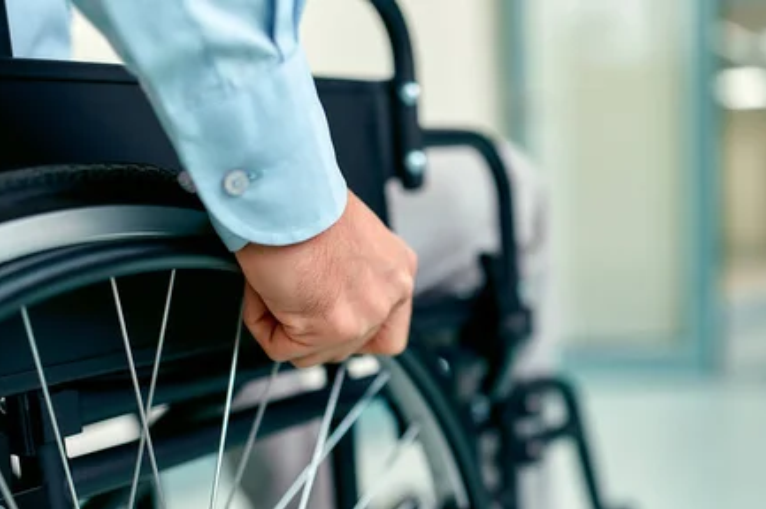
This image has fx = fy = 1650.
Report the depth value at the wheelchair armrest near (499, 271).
1.236m.
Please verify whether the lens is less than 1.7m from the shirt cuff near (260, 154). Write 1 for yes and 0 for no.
1
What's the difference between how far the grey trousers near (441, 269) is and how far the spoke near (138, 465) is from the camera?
0.370m.
